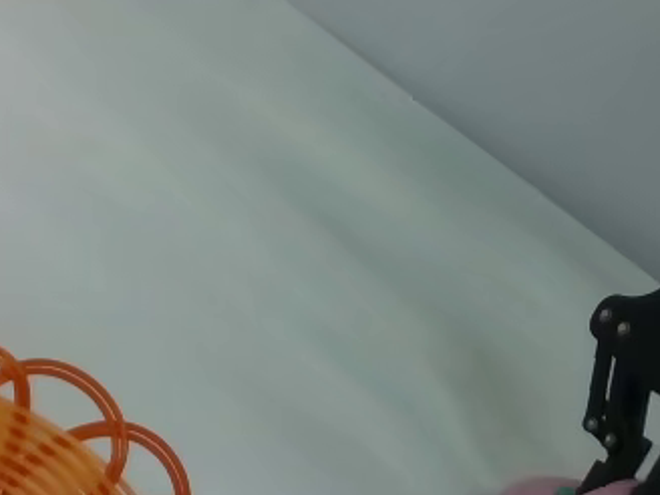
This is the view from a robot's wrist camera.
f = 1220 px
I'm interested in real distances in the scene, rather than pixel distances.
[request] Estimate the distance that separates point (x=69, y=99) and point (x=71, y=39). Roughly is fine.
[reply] 3 inches
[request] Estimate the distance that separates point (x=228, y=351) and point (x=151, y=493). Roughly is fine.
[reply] 4 inches
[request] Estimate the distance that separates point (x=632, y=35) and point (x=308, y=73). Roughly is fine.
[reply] 8 inches
